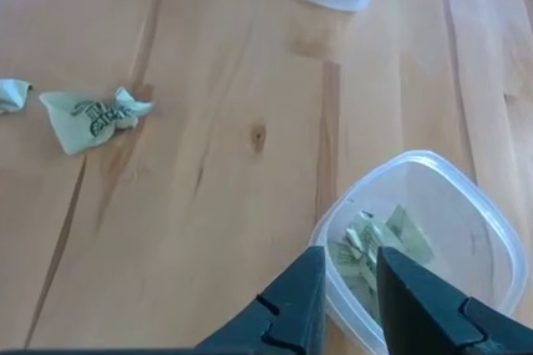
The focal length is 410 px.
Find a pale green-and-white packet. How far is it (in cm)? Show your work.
Location: (87, 120)
Endpoints: (53, 126), (131, 97)
Size in pixels = √((131 - 53)² + (126 - 97)²) = 83 px
Physical size ≈ 3.8 cm
Distance = focal length · physical size / size in pixels = 410 · 3.8 / 83 = 18.8 cm
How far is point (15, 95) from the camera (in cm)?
19.2
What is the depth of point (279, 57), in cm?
25.7
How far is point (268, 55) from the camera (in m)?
0.255
